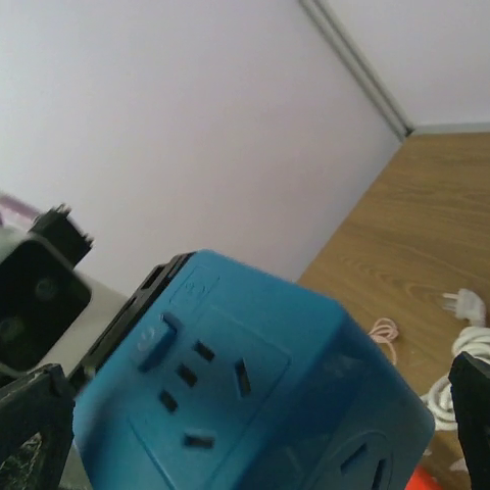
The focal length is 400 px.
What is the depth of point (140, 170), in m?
0.652
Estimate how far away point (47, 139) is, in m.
0.586
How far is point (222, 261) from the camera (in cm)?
10.4
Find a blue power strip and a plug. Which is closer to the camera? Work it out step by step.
Blue power strip: at (246, 383), depth ~ 7.9 cm
Plug: at (467, 305), depth ~ 44.4 cm
Comparison: 7.9 < 44.4
Closer to the camera: blue power strip
